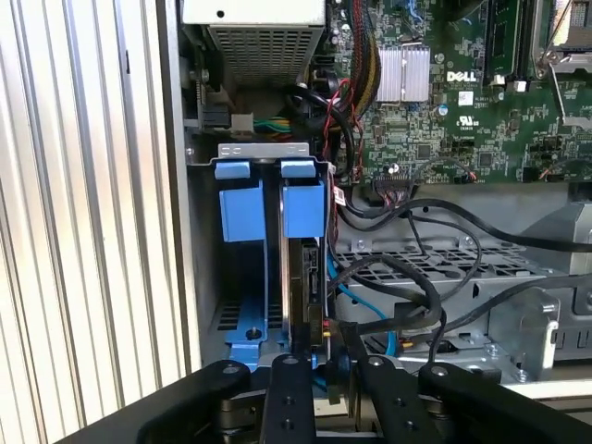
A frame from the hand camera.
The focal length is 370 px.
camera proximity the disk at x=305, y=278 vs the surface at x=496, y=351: The disk at x=305, y=278
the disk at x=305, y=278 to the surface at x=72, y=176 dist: 24.8 cm
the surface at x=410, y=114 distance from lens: 31.3 cm
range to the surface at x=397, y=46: 30.0 cm
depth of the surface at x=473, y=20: 30.3 cm
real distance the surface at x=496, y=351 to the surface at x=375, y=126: 19.5 cm
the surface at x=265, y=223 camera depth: 19.1 cm
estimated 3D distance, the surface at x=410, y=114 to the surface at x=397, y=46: 5.6 cm
